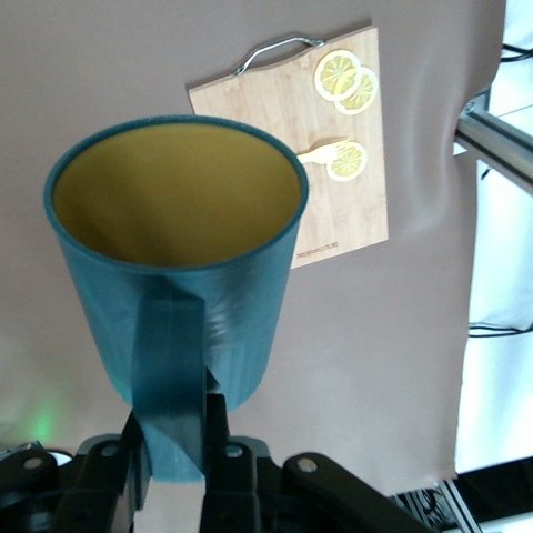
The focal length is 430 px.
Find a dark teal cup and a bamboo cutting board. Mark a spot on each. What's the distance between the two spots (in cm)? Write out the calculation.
Dark teal cup: pixel (173, 211), depth ≈ 17.6 cm
Bamboo cutting board: pixel (274, 99), depth ≈ 55.0 cm
Gap across the image ≈ 22.0 cm
Depth gap = 55.0 - 17.6 = 37.4 cm
Distance = √(gap across the image² + depth gap²) = √(22.0² + 37.4²) = 43.4 cm
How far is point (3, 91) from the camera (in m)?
0.53
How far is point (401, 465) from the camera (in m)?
1.25
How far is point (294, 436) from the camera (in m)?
1.09
